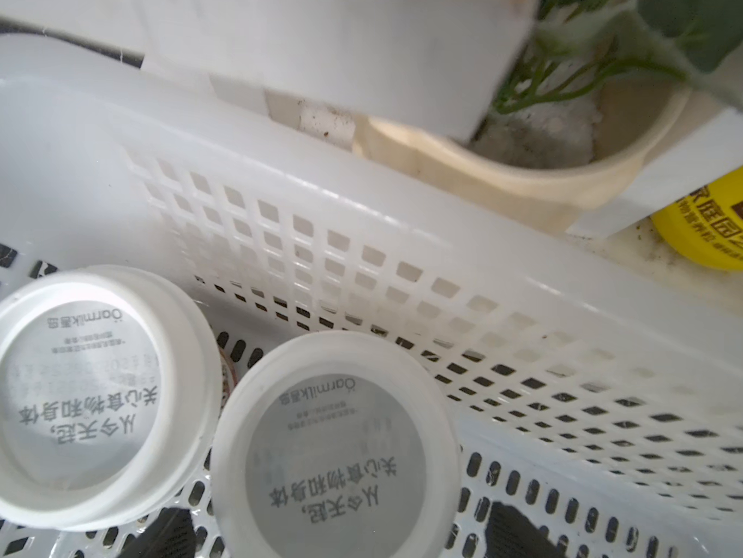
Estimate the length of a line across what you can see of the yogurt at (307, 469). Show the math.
Physical size ≈ 6.6 cm
Edges: (212, 448), (456, 502)
Size in the image = sqrt((456 - 212)^2 + (502 - 448)^2) = 250 px
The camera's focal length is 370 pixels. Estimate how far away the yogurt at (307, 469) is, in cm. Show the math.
Depth = focal length * physical size / size in the image = 370 * 6.6 / 250 = 9.8 cm
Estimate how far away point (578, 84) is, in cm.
11.8
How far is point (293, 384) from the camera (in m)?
0.104
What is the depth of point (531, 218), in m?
0.111
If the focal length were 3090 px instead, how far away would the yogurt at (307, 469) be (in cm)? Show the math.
Depth = focal length * physical size / size in the image = 3090 * 6.6 / 250 = 81.6 cm
